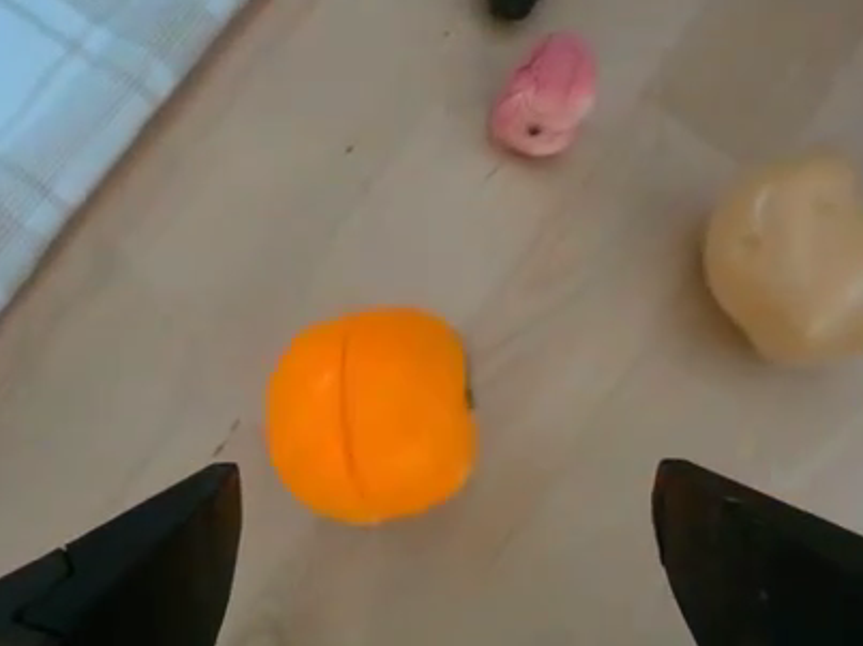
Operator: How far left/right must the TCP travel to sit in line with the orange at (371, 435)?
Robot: Maybe 0.9 cm left.
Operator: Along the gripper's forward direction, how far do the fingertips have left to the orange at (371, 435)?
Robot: 3.8 cm along the approach axis.
